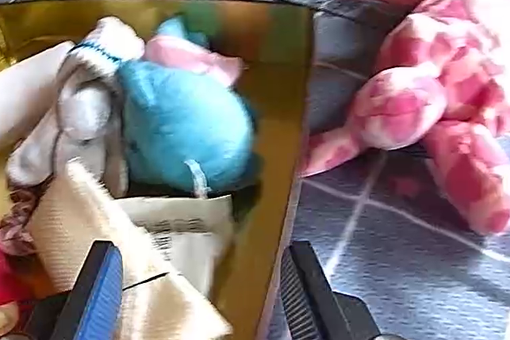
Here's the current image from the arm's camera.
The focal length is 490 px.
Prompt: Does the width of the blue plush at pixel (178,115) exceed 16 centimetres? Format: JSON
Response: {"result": false}

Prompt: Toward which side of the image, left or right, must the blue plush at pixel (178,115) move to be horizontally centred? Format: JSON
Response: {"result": "right"}

